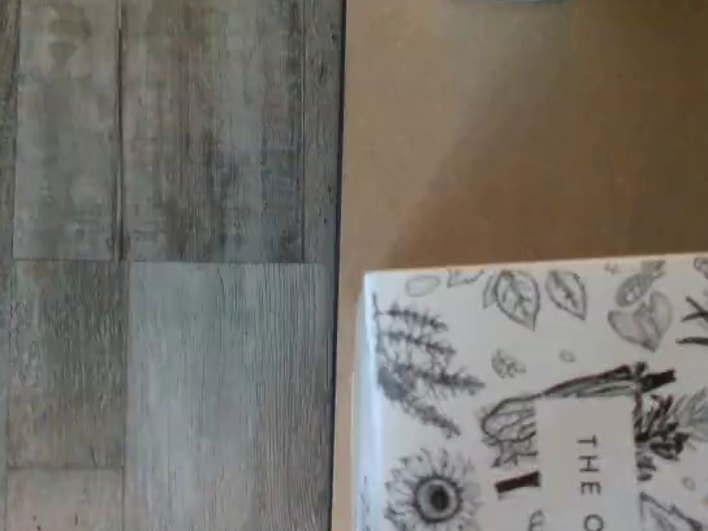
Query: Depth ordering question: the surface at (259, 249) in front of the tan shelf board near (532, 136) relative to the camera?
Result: no
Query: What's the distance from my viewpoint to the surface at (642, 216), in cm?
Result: The camera is 30.5 centimetres from the surface at (642, 216).
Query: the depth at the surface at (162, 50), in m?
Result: 0.382 metres.
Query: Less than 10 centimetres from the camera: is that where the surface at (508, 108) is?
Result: no
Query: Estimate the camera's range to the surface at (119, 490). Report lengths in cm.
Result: 36.5 centimetres, roughly.
